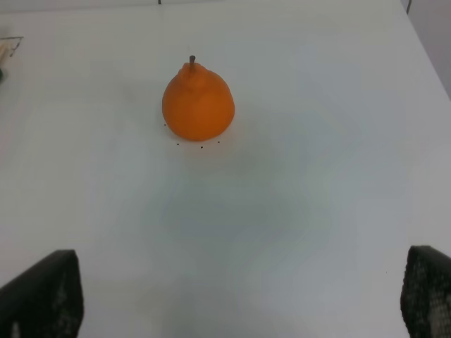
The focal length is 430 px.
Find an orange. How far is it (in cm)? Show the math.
Pixel: (198, 103)
Opposite edges: (169, 82), (226, 128)
Size in pixels = √((226 - 169)² + (128 - 82)²) = 73 px
Real size ≈ 8.2 cm
Distance = focal length × real size / size in pixels = 430 × 8.2 / 73 = 48.3 cm
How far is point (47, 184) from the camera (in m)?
0.466
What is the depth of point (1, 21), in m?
0.682
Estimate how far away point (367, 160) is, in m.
0.475
